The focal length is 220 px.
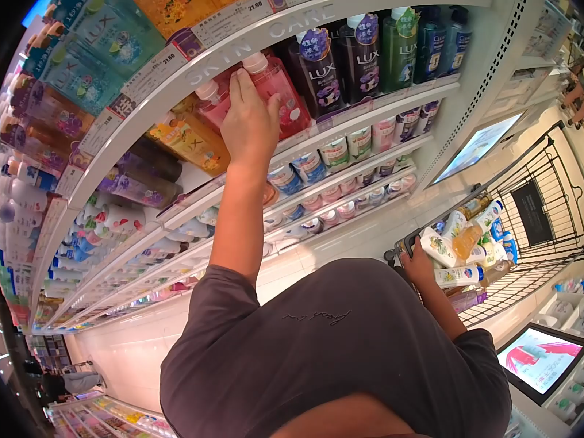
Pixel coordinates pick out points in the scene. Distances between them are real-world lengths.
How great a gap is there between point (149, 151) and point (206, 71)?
33.9 cm

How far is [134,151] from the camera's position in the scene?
0.407m

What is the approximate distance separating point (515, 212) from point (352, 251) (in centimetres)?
99.9

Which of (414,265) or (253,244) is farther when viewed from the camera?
(414,265)

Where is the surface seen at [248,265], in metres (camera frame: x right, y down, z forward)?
(-0.070, 0.075, 0.350)

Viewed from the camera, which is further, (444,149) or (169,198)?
(444,149)

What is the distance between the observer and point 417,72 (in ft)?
1.233

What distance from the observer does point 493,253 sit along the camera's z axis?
69.1 cm

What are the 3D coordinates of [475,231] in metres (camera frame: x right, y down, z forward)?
(0.734, 0.053, 0.674)

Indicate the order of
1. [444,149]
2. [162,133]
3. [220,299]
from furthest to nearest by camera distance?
[444,149], [162,133], [220,299]

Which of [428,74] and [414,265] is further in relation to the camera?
[414,265]

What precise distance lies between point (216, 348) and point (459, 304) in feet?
2.529

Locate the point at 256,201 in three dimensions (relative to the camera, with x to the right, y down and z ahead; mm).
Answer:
(-52, -25, 327)

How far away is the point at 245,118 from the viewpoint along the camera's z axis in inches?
10.85

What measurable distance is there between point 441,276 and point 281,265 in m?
1.077

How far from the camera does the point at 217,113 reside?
0.336 meters

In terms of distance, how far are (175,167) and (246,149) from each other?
0.365 metres

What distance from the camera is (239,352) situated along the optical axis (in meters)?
0.211

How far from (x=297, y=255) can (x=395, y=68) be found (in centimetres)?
128.3

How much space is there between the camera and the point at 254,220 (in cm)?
33.6

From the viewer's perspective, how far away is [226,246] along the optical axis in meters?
0.337

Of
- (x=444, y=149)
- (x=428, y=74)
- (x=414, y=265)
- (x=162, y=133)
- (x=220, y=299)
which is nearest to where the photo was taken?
(x=220, y=299)

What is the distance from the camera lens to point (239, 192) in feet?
1.039
